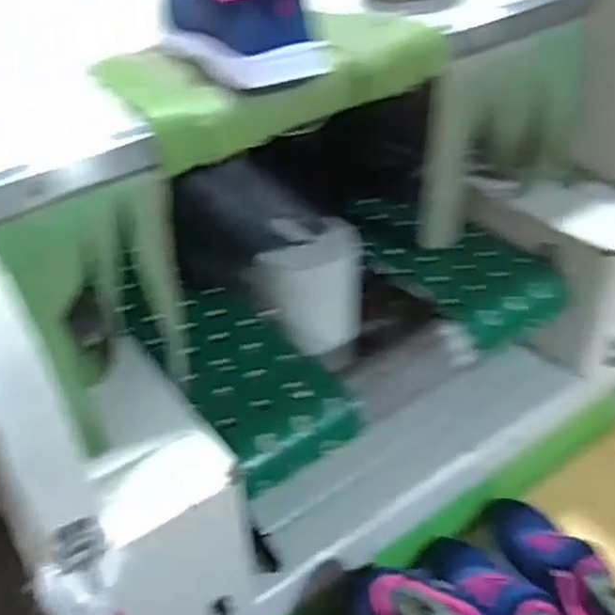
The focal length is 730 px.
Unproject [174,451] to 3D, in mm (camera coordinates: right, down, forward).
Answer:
(-96, 104, 515)

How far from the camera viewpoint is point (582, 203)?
0.805 meters

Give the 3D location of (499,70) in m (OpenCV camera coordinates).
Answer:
(0.183, -0.228, 0.719)

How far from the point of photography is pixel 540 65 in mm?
741

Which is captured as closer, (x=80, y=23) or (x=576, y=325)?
(x=576, y=325)

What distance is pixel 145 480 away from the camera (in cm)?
49.9

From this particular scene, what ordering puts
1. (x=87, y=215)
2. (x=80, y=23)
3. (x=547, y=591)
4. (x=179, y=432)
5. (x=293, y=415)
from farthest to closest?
1. (x=80, y=23)
2. (x=547, y=591)
3. (x=293, y=415)
4. (x=179, y=432)
5. (x=87, y=215)

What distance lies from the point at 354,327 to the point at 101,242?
342mm

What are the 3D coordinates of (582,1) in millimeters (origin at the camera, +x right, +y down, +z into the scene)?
(258, -290, 713)

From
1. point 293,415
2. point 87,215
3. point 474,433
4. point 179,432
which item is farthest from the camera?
point 474,433

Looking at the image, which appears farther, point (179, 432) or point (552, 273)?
point (552, 273)

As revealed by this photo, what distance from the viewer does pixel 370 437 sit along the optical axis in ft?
2.321

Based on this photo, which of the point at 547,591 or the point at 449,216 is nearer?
the point at 547,591

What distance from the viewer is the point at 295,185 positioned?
2.899ft

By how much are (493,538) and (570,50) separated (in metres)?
0.506

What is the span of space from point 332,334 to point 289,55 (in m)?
0.323

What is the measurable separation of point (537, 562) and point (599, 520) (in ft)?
0.502

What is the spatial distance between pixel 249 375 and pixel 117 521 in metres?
0.215

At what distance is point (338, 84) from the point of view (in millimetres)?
572

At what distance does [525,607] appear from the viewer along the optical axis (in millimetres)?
661

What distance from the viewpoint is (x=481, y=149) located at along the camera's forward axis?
30.52 inches

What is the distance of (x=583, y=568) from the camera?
69.2 cm

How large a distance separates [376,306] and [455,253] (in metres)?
0.109
